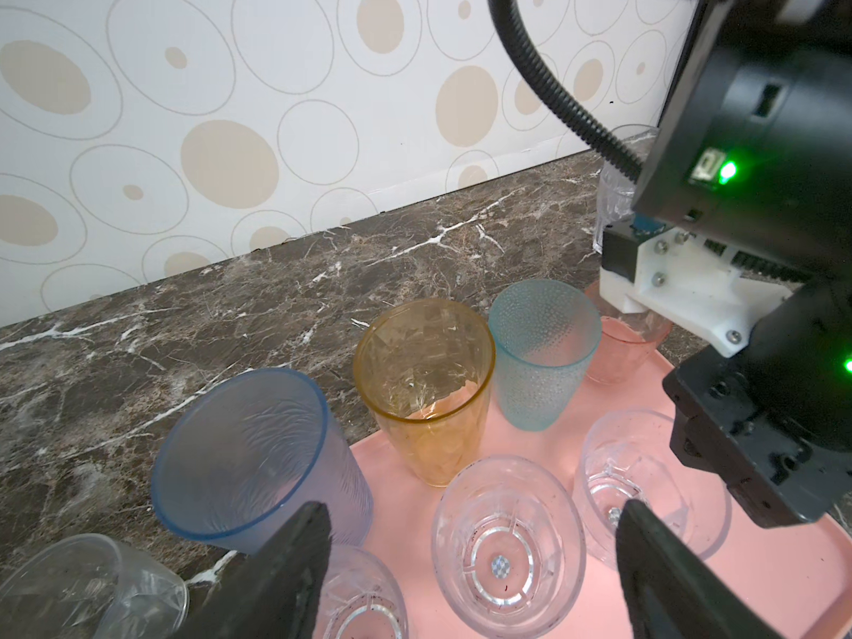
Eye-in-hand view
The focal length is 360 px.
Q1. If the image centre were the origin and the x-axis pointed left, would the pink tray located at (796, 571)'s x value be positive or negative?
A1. negative

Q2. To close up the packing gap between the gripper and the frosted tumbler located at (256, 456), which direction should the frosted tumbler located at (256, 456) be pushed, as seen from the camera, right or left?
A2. right

